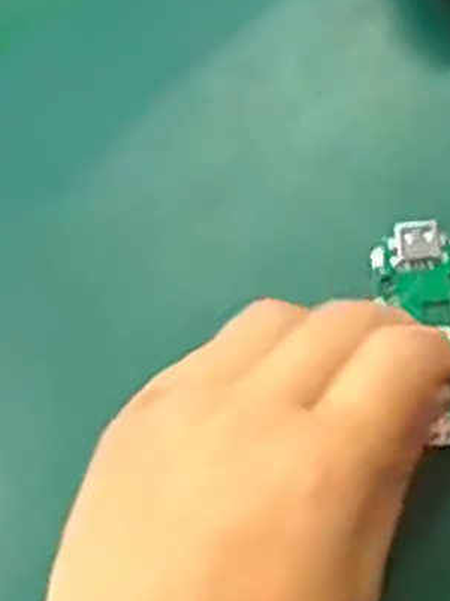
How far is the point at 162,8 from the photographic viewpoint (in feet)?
3.697

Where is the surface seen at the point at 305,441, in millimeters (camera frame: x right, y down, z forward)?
(17, 29, 220)

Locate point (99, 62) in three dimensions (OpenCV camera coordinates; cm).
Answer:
(-13.7, -26.1, 112.6)

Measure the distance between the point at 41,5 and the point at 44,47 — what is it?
4.4 cm

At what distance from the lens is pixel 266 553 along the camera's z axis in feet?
0.715

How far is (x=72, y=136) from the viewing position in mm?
1128

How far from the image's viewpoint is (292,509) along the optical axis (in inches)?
8.54

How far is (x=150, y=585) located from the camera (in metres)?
0.231

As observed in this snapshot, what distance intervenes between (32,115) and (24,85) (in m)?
0.034

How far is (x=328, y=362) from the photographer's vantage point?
24.2cm

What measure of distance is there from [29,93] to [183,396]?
913 mm

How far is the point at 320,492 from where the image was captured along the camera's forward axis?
21.9 centimetres

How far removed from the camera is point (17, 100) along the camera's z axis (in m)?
1.102

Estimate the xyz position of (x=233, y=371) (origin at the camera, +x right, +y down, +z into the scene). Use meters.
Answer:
(0.002, 0.016, 0.244)

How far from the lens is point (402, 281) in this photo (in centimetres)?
30.8
